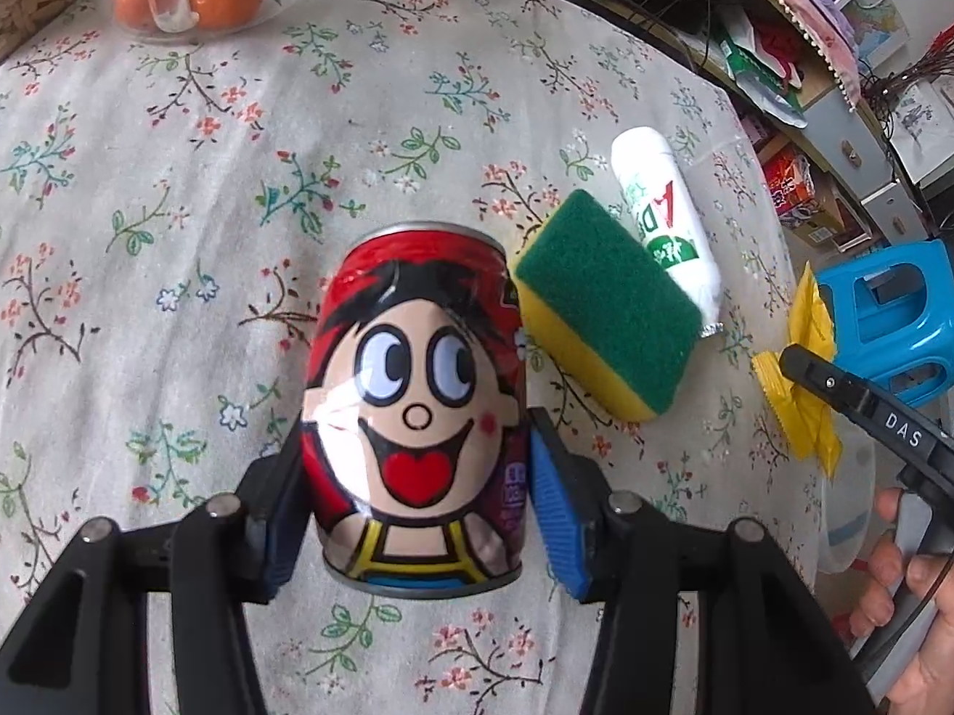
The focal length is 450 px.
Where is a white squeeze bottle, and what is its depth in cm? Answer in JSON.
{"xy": [665, 222], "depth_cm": 19.4}
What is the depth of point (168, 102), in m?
0.16
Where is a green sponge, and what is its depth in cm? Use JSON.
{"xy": [609, 313], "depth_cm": 16.1}
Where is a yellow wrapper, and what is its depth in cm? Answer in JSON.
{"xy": [794, 399], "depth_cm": 19.1}
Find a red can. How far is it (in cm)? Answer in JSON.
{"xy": [415, 395], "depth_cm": 9.0}
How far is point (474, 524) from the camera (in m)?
0.09
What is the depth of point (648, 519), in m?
0.07
